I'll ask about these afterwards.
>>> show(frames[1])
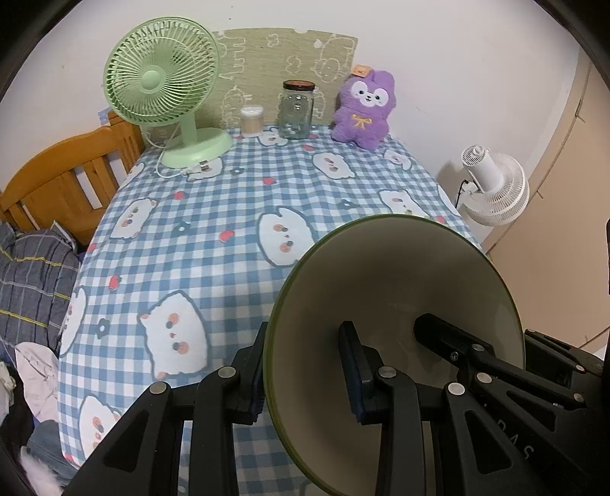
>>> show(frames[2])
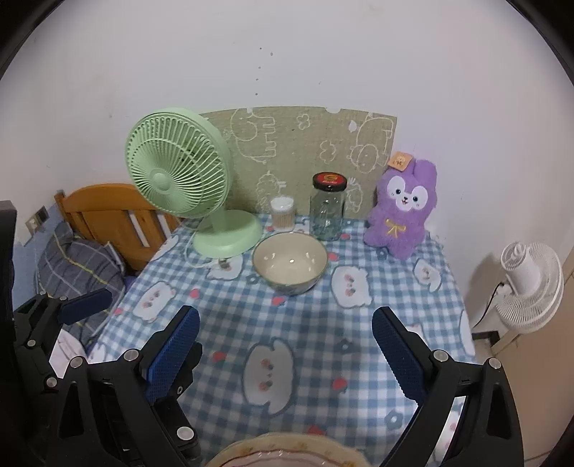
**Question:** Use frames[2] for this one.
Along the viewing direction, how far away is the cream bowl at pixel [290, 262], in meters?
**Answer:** 0.407

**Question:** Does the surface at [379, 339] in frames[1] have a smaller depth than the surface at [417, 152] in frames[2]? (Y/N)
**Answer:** Y

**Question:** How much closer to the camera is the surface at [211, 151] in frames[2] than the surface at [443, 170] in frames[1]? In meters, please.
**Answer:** 0.453

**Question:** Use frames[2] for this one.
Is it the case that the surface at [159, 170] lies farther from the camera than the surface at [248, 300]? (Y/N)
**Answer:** N

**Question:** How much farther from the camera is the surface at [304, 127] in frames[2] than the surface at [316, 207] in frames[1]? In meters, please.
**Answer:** 0.073

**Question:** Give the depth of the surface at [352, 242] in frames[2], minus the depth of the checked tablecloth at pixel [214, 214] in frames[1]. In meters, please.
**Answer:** 0.159

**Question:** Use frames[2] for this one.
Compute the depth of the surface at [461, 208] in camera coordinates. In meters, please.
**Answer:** 0.451

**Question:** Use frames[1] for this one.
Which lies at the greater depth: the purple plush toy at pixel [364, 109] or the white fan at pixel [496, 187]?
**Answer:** white fan

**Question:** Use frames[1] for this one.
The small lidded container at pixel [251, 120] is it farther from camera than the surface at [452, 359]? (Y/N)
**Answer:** Y

